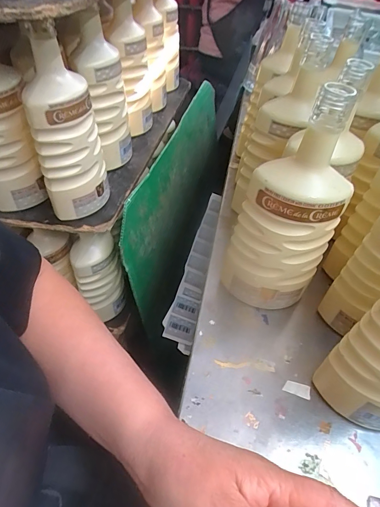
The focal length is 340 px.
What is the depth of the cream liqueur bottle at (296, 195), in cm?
35.9
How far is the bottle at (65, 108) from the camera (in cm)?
42.7
